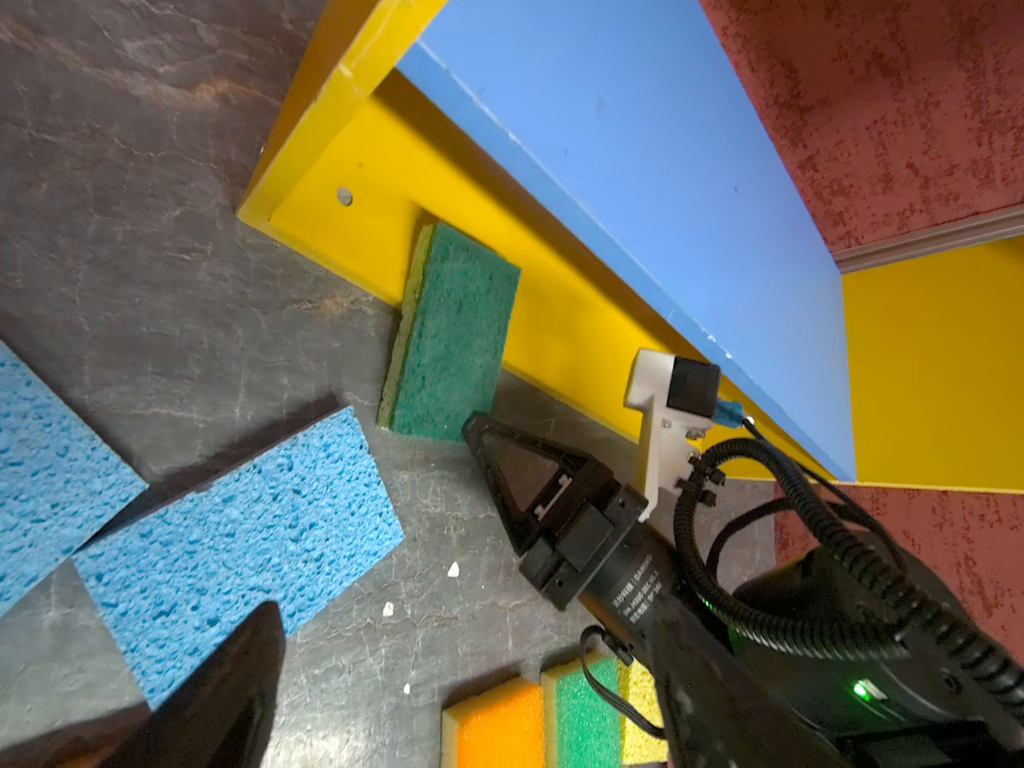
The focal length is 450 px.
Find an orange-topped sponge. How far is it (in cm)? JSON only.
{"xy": [494, 727], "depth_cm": 26.5}
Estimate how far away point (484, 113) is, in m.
0.139
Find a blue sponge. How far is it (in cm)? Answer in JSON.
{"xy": [286, 530], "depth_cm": 20.7}
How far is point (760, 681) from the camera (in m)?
0.178
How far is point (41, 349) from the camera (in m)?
0.172
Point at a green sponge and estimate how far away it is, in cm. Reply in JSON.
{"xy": [459, 289], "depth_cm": 27.5}
